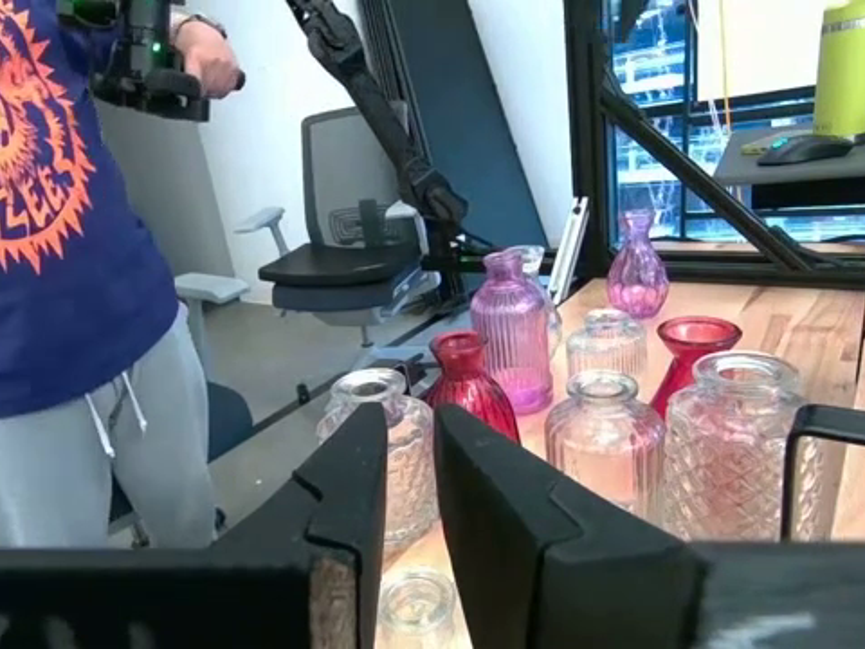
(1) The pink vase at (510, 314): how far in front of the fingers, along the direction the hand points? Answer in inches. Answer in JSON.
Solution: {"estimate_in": 13.3}
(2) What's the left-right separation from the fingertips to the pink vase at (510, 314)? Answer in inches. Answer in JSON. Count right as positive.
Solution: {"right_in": 4.3}
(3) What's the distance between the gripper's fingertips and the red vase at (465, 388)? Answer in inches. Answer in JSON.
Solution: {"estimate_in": 10.4}
